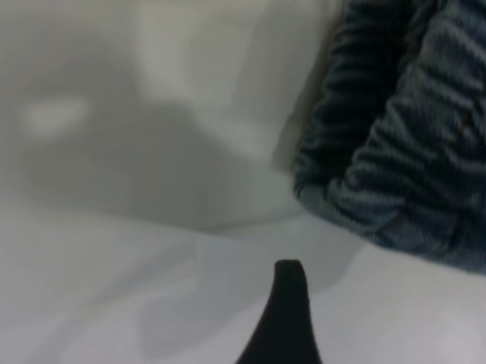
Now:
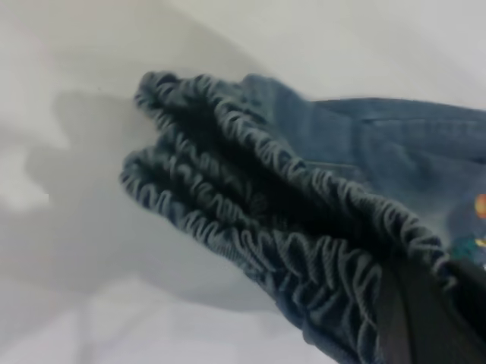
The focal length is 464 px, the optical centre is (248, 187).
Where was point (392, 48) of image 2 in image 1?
out of view
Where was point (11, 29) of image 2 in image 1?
out of view
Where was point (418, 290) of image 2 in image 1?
on the gripper
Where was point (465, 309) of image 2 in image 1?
on the gripper
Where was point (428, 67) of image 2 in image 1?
out of view
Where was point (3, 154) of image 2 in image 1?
out of view
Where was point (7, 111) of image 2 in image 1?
out of view
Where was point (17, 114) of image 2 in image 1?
out of view
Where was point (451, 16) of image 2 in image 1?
out of view
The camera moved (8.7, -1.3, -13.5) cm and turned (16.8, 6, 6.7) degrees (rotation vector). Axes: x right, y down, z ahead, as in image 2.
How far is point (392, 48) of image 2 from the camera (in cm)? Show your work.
In image 1: out of view, so can't triangulate
Depth by eye ≈ 31.9 cm
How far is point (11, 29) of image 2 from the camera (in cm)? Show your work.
In image 1: out of view, so can't triangulate
Depth by eye ≈ 21.4 cm
